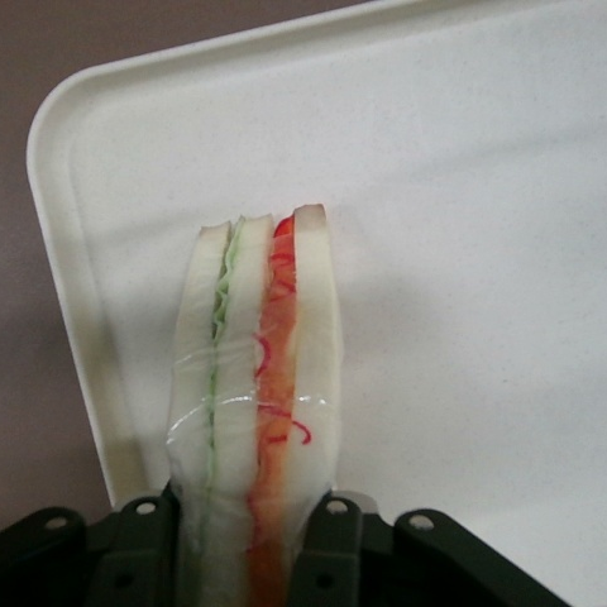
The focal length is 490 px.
the sandwich at (257, 380) vertical displacement from TCP boresight, wrist camera: 4.0 centimetres up
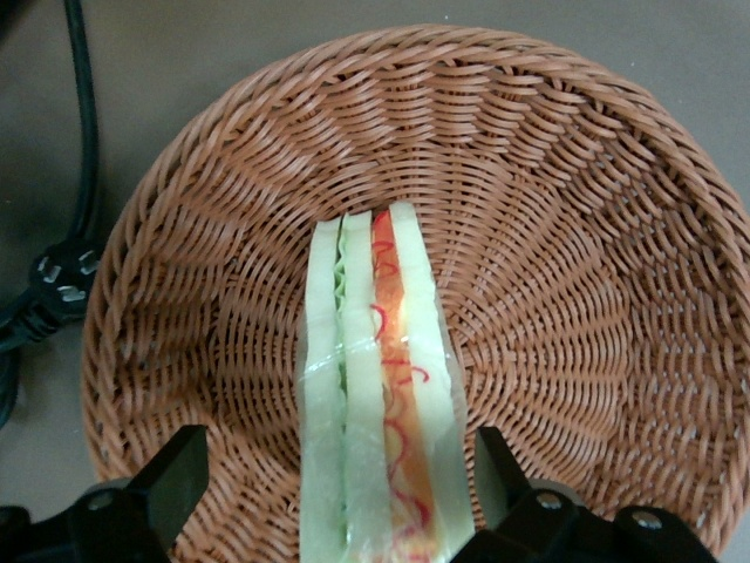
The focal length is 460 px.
the sandwich at (377, 387) vertical displacement from TCP boresight, wrist camera: 2.2 centimetres up
